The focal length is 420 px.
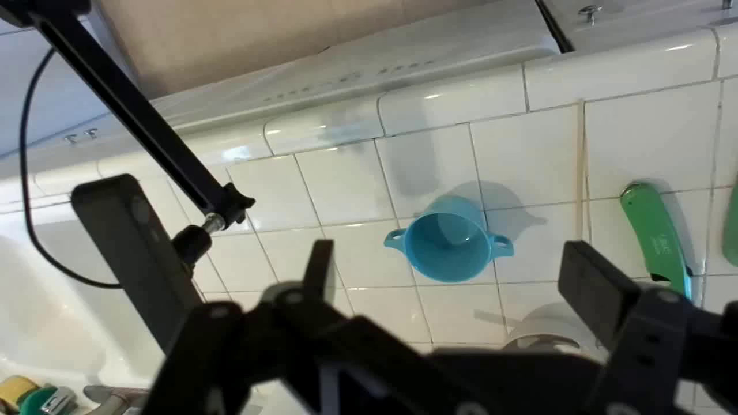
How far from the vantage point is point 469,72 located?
0.439m

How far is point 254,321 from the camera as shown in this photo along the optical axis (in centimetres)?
11.3

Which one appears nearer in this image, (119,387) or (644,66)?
(644,66)

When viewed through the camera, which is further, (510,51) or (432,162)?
(432,162)

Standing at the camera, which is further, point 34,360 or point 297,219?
point 34,360

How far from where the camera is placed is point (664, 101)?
0.385 metres

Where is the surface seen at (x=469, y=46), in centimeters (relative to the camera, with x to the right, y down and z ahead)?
(10.9, -17.8, 46.6)

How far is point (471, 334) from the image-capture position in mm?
596

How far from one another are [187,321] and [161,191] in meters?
0.581

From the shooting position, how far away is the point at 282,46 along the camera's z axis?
3.512 feet

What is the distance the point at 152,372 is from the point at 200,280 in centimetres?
40.1

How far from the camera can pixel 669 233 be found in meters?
0.419

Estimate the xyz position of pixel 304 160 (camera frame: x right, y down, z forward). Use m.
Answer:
(-0.082, -0.059, 0.523)

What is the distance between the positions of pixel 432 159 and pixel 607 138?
175 millimetres

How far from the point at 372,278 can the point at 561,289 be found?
0.444 metres

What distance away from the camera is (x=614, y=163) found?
1.397ft

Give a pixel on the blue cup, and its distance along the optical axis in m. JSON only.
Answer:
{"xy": [447, 248], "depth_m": 0.531}

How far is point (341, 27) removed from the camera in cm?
99.9
